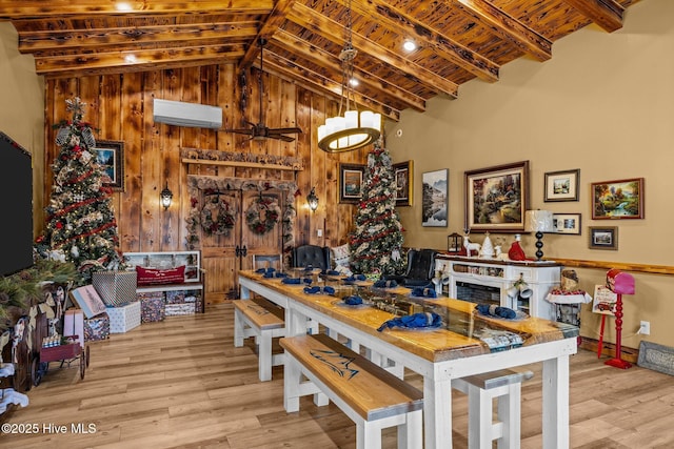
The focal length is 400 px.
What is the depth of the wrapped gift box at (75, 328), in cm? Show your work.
Opposite edges: (80, 309), (80, 346)
Actual span: about 38.0 cm
Apparent span = 346 - 309 = 37 px
Depth = focal length * actual span / apparent span = 400 * 38.0 / 37 = 410.8 cm
